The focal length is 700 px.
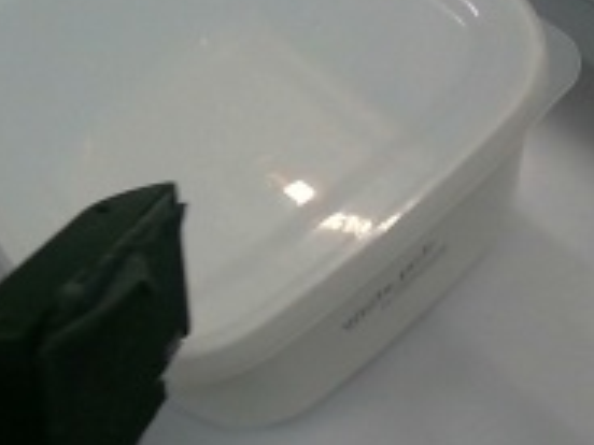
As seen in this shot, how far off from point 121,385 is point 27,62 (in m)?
0.103

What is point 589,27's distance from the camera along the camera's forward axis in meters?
0.212

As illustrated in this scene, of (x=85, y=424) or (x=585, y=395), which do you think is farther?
(x=585, y=395)

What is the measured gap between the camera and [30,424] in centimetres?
7.0

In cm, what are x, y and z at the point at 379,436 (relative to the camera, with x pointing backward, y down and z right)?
(-16.9, 5.1, 2.0)

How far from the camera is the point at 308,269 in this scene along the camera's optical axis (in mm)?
123

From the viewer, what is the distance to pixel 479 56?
5.39 inches

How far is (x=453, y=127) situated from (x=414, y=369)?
0.070m

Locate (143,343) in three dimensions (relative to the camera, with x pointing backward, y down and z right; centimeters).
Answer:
(-8.5, 1.4, -1.7)

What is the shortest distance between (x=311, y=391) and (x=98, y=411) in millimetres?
103

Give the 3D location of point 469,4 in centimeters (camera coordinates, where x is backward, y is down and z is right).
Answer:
(-14.2, -4.6, 3.6)

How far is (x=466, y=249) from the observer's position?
175 millimetres

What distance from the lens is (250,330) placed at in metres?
0.120

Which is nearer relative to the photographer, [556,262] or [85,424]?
[85,424]

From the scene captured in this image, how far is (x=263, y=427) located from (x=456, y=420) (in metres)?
0.047

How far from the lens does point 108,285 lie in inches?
3.08

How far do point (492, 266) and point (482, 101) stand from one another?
0.208ft

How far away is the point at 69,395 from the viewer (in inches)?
2.81

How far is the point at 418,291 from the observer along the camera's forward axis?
17.0 centimetres
